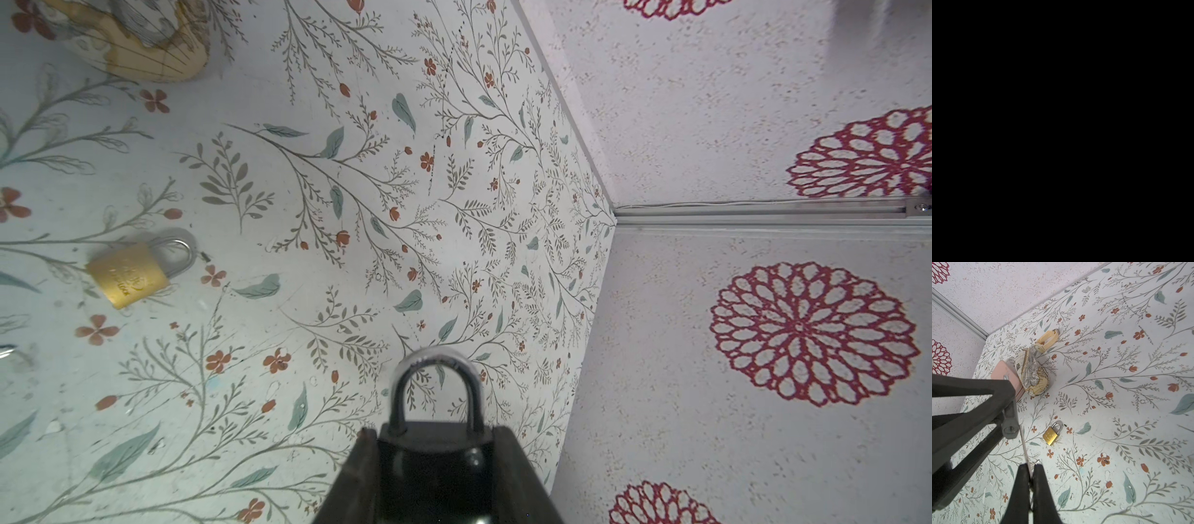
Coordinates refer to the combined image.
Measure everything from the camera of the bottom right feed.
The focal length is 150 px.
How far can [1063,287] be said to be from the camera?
463 mm

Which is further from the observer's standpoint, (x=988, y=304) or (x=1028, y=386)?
(x=988, y=304)

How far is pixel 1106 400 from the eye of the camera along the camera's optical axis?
0.868 ft

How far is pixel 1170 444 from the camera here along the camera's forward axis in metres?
0.209

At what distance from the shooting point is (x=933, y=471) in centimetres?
6.0

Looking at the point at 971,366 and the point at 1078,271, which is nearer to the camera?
the point at 1078,271

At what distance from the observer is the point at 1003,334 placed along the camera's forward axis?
0.576m

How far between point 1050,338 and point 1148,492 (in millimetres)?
339

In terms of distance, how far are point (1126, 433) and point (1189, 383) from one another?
0.095m

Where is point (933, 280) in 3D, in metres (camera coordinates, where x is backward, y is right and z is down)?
(-0.471, -0.503, -0.416)

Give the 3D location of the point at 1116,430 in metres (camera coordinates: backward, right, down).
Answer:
(-0.241, 0.075, 0.052)

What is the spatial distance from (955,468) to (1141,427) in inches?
8.86

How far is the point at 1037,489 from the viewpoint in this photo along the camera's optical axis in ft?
0.233

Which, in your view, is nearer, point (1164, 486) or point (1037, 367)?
point (1164, 486)

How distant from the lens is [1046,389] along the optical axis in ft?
1.114

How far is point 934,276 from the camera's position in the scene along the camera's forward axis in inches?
18.04

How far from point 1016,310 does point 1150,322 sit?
19.69 inches

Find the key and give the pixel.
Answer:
(1035, 463)
